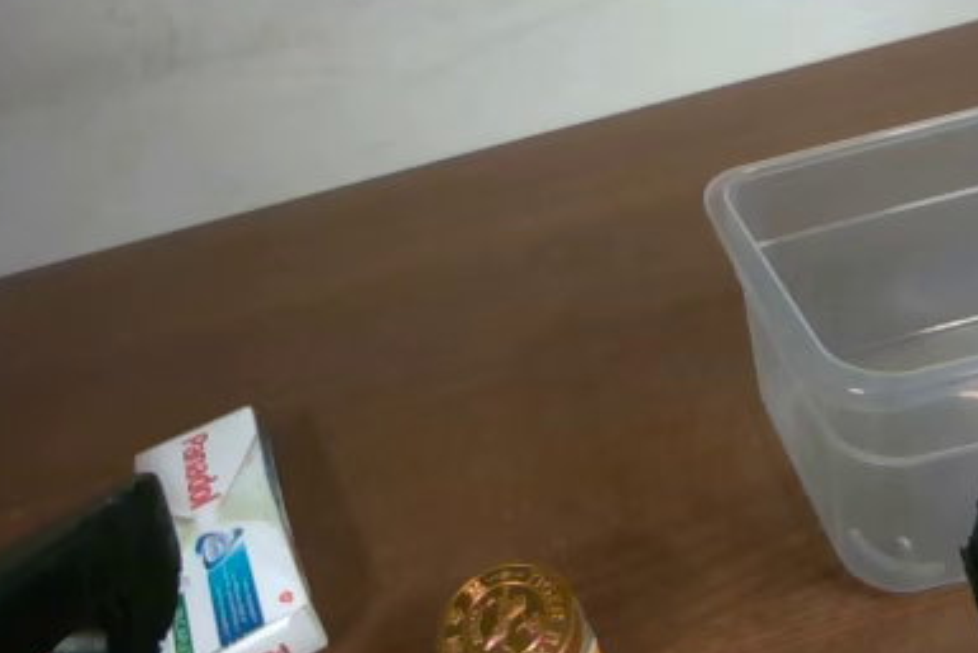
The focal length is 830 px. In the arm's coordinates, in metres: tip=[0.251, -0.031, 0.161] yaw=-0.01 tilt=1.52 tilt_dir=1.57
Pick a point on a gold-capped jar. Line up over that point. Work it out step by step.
Gold-capped jar: pixel (514, 631)
Going straight down, the gripper lands: below the picture
Gap right in the picture ≈ -0.040 m
Gap up in the picture ≈ 0.071 m
Picture right, in the arm's axes = (cos(yaw), sin(yaw)) = (cos(-0.01), sin(-0.01)) = (1.000, -0.010)
Picture up, in the arm's axes = (-sin(yaw), cos(yaw)) = (0.010, 1.000)
Move = gap right × picture right + gap up × picture up = -0.040 × (1.000, -0.010) + 0.071 × (0.010, 1.000) = (-0.039, 0.071) m
Goal = tip + move = (0.251, -0.031) + (-0.039, 0.071) = (0.212, 0.040) m
Length of the move = √((-0.039)² + 0.071²) = 0.081 m
Already lined up (within 0.02 m)? 0.081 ≥ 0.02, so no
